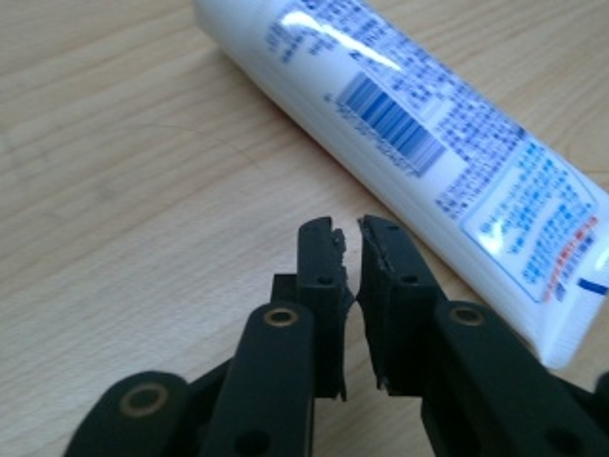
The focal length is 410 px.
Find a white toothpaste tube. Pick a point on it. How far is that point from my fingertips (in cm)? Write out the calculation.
Where the fingertips would meet: at (340, 256), depth: about 11.4 cm
White toothpaste tube: at (518, 221), depth: about 11.8 cm
Forward = object depth - fingertip depth = 11.8 - 11.4 = 0.4 cm
Right of the fingertips: about 5.2 cm
Down from the fingertips: about -0.9 cm
Total distance = sqrt(forward^2 + right^2 + down^2) = sqrt(0.4^2 + 5.2^2 + (-0.9)^2) = 5.3 cm
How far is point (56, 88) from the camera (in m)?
0.144
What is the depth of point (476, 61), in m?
0.162
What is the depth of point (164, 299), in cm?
12.1
